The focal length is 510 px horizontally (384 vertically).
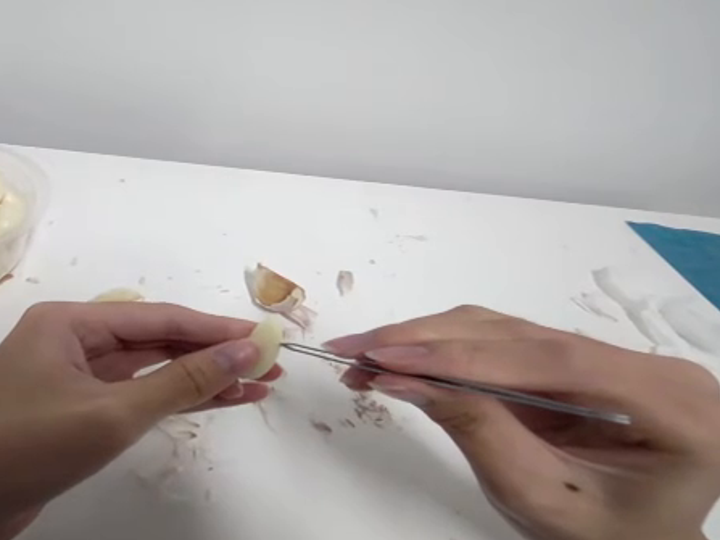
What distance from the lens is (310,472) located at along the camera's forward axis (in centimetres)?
24.1

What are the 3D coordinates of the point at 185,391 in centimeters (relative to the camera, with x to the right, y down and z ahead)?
(-5.2, 4.8, 15.0)

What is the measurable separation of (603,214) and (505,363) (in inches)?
19.13

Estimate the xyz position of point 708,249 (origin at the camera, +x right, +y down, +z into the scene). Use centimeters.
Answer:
(30.2, -3.2, 58.4)

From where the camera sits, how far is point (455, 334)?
5.97 inches

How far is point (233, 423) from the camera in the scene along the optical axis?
0.784 feet

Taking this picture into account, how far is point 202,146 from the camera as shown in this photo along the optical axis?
55.5cm

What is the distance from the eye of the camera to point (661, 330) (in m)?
0.431

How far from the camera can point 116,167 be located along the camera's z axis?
35.8 cm

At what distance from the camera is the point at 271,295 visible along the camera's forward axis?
294mm

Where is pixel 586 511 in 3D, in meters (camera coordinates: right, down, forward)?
(0.050, 0.076, 0.157)

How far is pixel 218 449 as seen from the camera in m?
0.227

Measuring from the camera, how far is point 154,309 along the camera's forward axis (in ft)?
0.518
